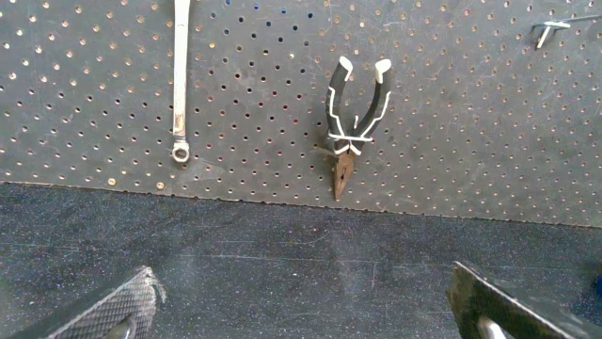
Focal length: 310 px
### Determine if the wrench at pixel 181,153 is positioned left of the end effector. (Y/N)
Y.

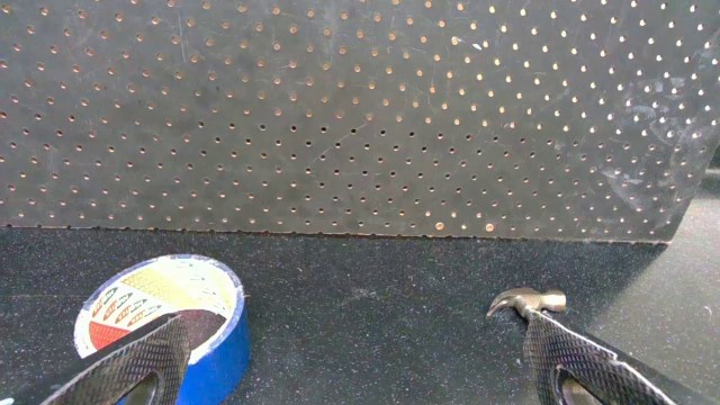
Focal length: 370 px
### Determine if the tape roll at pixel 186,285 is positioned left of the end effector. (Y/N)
Y.

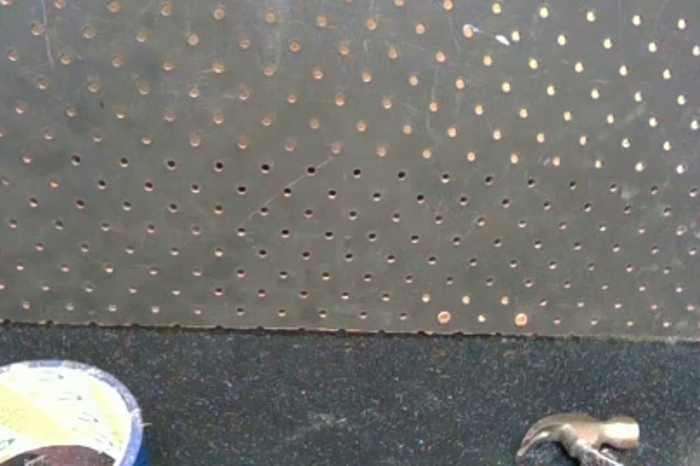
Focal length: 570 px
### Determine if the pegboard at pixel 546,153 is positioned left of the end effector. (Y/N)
N.

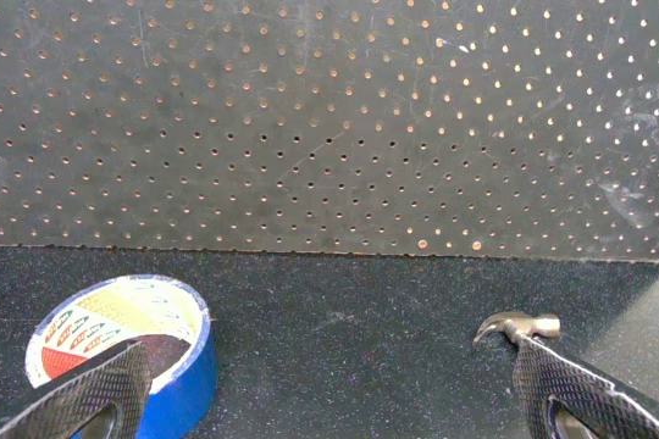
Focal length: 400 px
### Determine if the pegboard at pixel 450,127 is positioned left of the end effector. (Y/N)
N.

